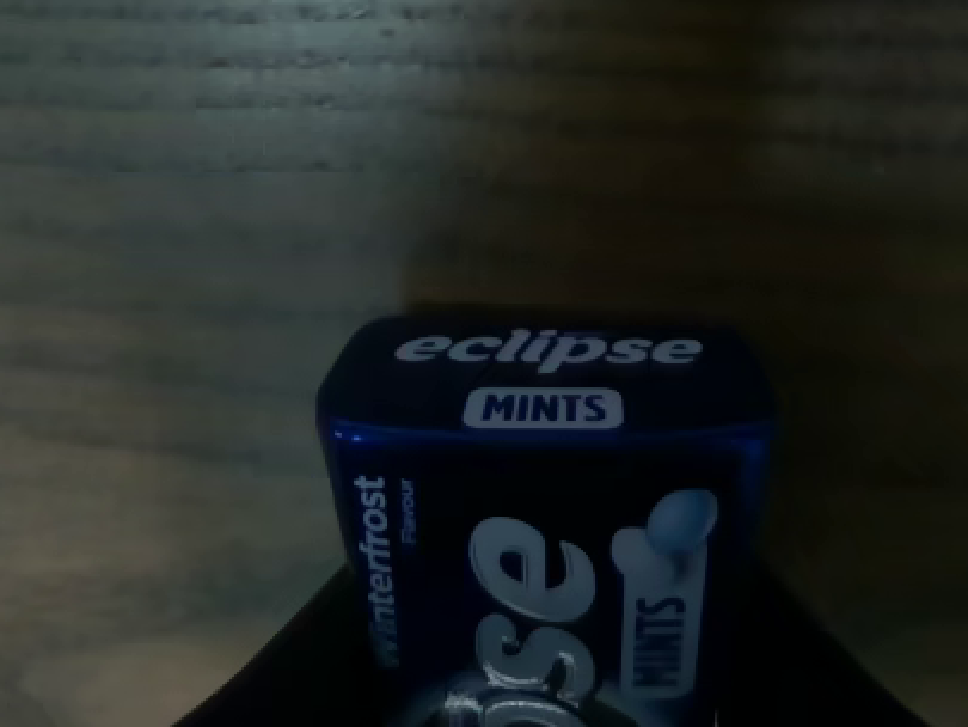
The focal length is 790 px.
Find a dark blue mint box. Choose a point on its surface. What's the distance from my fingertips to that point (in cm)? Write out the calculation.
Where the fingertips would meet: pixel (576, 544), depth ≈ 9.9 cm
Dark blue mint box: pixel (548, 448), depth ≈ 6.1 cm
Forward = object depth − fingertip depth = 6.1 − 9.9 = -3.8 cm
Right of the fingertips ≈ -0.2 cm
Down from the fingertips ≈ -1.9 cm
Straight-line distance = √(forward² + right² + down²) = √((-3.8)² + (-0.2)² + (-1.9)²) = 4.3 cm
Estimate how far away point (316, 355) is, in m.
0.087
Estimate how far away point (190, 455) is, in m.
0.093
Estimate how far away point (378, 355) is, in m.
0.072
